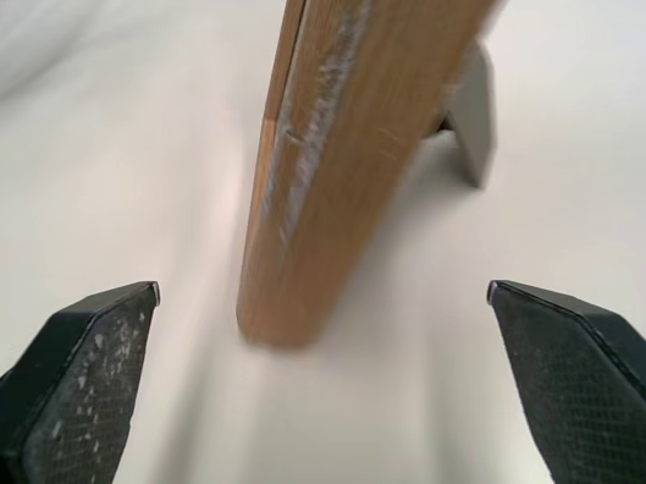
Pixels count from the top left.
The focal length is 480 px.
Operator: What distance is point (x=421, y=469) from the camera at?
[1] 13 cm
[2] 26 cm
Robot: [1]
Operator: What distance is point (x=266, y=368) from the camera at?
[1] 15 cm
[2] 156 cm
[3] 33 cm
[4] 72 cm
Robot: [1]
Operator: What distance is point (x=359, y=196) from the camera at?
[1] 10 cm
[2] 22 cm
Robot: [1]
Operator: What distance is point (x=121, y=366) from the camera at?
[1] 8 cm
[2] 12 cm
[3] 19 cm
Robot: [1]
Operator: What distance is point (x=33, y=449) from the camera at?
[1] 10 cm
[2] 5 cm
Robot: [2]
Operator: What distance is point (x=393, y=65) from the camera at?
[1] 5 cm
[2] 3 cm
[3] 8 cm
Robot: [3]
